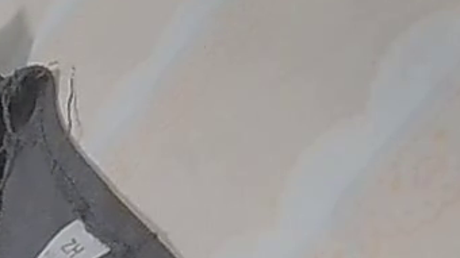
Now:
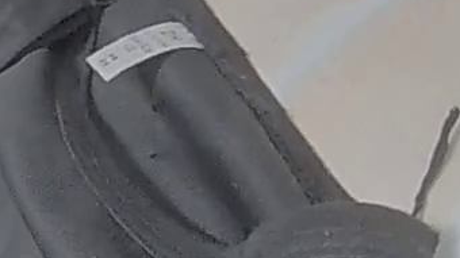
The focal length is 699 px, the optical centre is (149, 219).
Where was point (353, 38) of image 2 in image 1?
out of view
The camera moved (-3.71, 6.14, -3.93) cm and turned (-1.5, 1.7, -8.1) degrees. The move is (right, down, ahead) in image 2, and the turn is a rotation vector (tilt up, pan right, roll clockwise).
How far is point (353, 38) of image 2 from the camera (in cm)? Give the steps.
In image 1: out of view, so can't triangulate
Depth by eye ~ 17.5 cm
